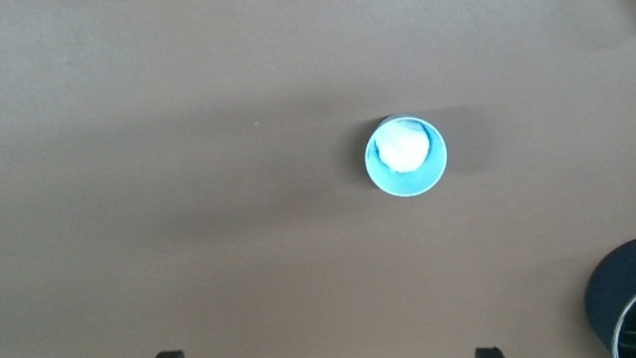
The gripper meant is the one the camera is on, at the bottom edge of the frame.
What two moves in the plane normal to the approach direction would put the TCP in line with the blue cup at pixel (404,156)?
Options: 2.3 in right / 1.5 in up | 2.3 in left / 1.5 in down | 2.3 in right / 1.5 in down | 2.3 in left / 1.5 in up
2.3 in right / 1.5 in up
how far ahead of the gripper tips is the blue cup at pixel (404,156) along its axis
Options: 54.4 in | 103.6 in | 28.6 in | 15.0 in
15.0 in
